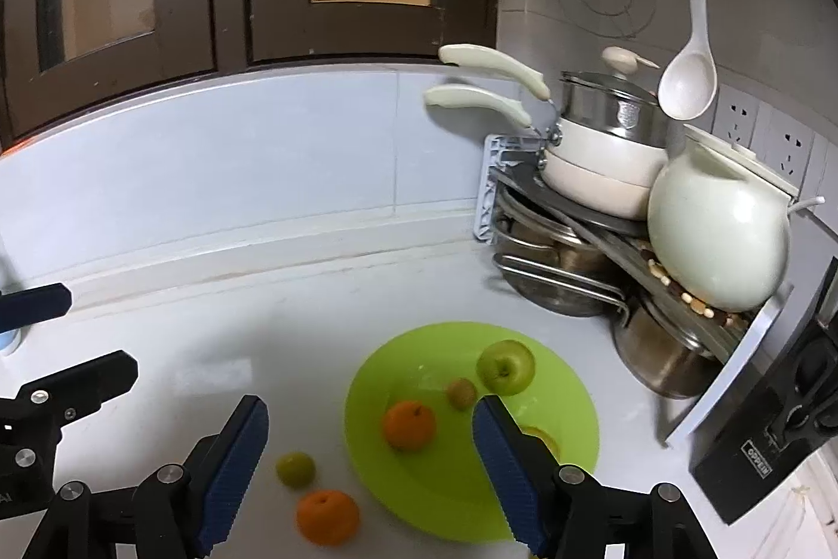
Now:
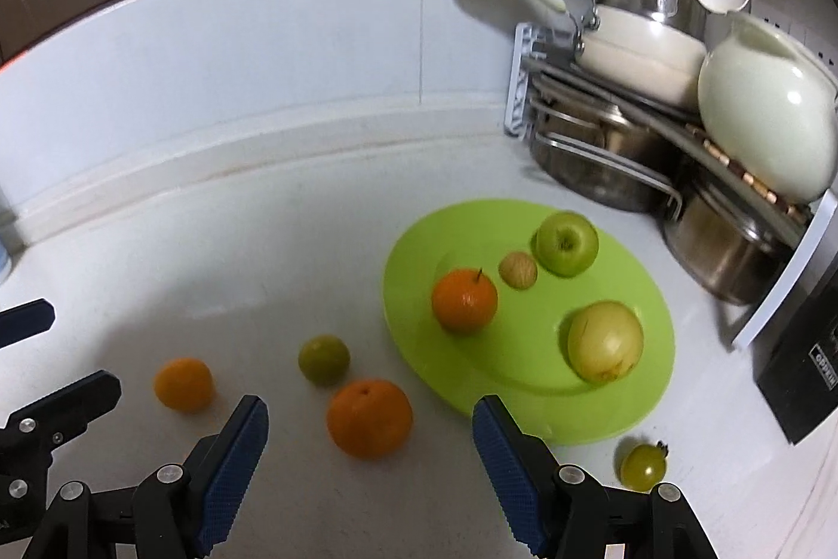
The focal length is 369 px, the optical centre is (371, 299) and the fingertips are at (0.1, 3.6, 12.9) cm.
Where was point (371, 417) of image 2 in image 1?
[327, 520]
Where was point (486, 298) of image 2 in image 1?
[426, 425]
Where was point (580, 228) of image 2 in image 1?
[517, 357]
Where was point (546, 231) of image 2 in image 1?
[487, 360]
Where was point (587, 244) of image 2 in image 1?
[522, 371]
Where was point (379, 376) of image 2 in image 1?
[338, 488]
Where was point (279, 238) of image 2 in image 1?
[263, 353]
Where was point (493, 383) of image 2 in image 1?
[430, 494]
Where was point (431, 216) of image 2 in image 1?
[391, 342]
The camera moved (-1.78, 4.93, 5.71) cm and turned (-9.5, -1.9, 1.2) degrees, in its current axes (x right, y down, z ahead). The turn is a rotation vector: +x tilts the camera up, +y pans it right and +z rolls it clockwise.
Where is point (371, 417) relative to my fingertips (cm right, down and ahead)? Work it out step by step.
Same point in image 1: (327, 520)
Lens distortion: too large to triangulate
Depth ~ 16.2 cm
Right of the camera ~ 0.0 cm
Down from the camera ~ 5.4 cm
Offset = (right, down, depth) - fingertips = (0.0, 5.4, 16.2) - (0.1, 3.6, 12.9) = (-0.1, 1.8, 3.3) cm
Between the fingers? no
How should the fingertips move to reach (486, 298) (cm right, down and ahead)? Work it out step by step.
Same point in image 1: (426, 425)
Lens distortion: too large to triangulate
Depth ~ 20.6 cm
Right of the camera ~ 6.7 cm
Down from the camera ~ 0.0 cm
Offset = (right, down, depth) - fingertips = (6.7, 0.0, 20.6) - (0.1, 3.6, 12.9) = (6.6, -3.6, 7.7) cm
Between the fingers? no
